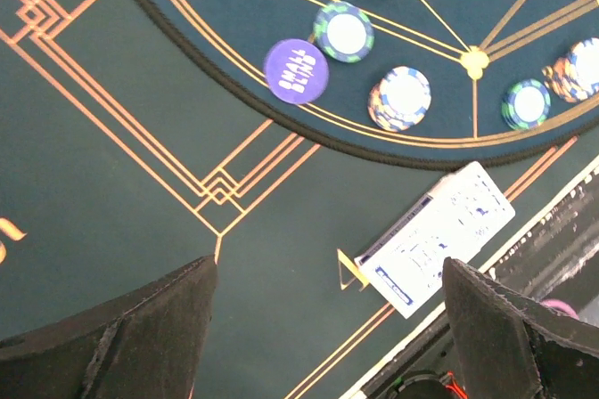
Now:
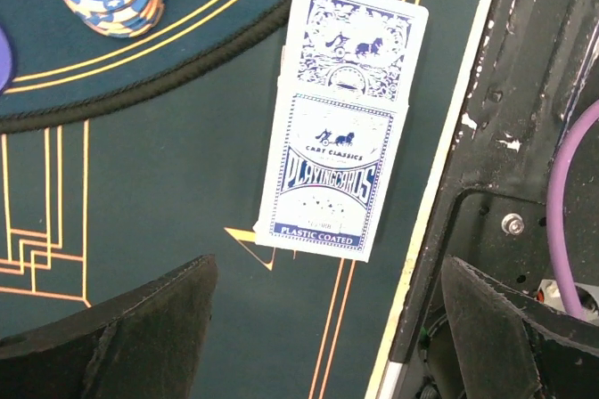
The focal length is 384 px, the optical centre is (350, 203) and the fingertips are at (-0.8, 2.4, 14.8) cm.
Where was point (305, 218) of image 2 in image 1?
[395, 273]
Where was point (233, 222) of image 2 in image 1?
[346, 248]
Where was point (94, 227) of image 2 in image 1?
[268, 199]
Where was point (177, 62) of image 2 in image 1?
[390, 152]
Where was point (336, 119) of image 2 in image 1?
[445, 234]
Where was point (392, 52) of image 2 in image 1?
[489, 220]
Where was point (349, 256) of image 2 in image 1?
[400, 309]
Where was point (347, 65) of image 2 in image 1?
[468, 212]
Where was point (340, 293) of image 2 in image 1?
[366, 328]
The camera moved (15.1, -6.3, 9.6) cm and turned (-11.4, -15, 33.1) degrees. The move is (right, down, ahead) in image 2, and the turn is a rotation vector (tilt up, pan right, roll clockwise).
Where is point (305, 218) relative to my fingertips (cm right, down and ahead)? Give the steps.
In image 1: (395, 273)
Lens distortion: small
Corrected for the turn = (395, 273) rotated by (11.4, 15, -33.1) degrees = (508, 134)
Parallax in x = 508 - 305 = 203 px
Pixels from centre = 508 - 350 = 158 px
Depth = (focal length · move right - pixels from centre · move ahead) / parallax = (384 · 15.1 - 158 · 9.6) / 203 = (5798.4 - 1516.8) / 203 = 4281.6 / 203 = 21.1 cm
Right of the camera = (x - centre x) · depth / focal length = (305 - 350) · 21.1 / 384 = -2.5 cm
Down from the camera = (y - centre y) · depth / focal length = (218 - 203) · 21.1 / 384 = 0.8 cm
From the fingertips = (right, down, depth) - fingertips = (-2.5, 0.8, 21.1) - (-0.8, 2.4, 14.8) = (-1.7, -1.6, 6.3) cm
Between the fingers? no
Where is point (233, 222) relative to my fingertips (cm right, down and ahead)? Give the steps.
In image 1: (346, 248)
Lens distortion: small
Corrected for the turn = (346, 248) rotated by (11.4, 15, -33.1) degrees = (448, 141)
Parallax in x = 448 - 233 = 215 px
Pixels from centre = 448 - 350 = 98 px
Depth = (focal length · move right - pixels from centre · move ahead) / parallax = (384 · 15.1 - 98 · 9.6) / 215 = (5798.4 - 940.8) / 215 = 4857.6 / 215 = 22.6 cm
Right of the camera = (x - centre x) · depth / focal length = (233 - 350) · 22.6 / 384 = -6.9 cm
Down from the camera = (y - centre y) · depth / focal length = (222 - 203) · 22.6 / 384 = 1.1 cm
From the fingertips = (right, down, depth) - fingertips = (-6.9, 1.1, 22.6) - (-0.8, 2.4, 14.8) = (-6.1, -1.3, 7.8) cm
Between the fingers? no
